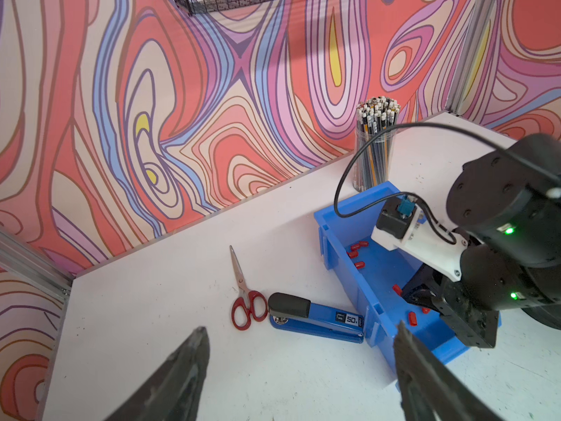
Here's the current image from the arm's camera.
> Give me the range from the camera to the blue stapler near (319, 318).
34.3 cm
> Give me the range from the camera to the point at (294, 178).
65.0 cm
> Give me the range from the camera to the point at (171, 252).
55.2 cm
